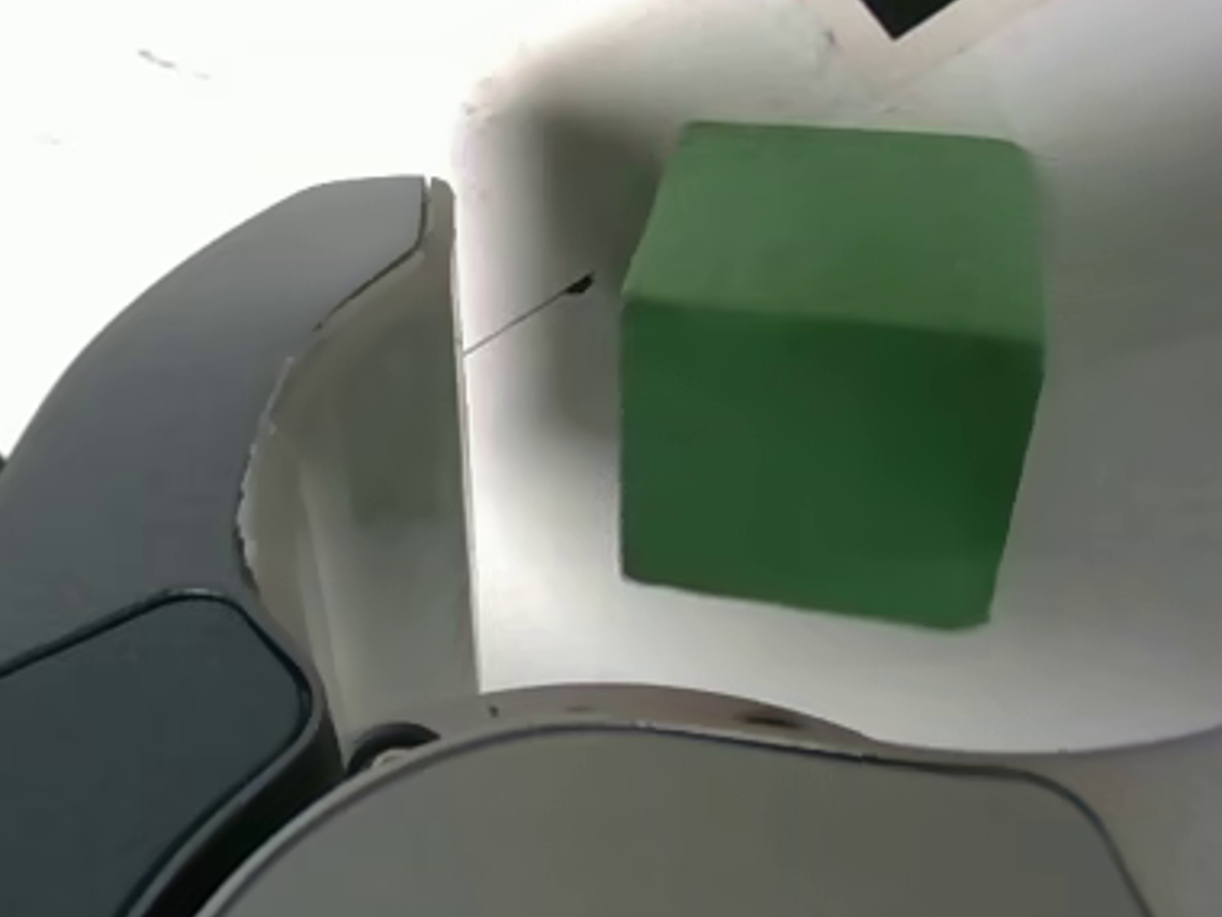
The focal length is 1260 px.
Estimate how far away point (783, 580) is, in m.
0.133
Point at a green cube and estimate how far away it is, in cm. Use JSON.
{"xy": [828, 368], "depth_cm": 11.9}
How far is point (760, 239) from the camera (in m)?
0.129
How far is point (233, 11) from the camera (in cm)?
16.4
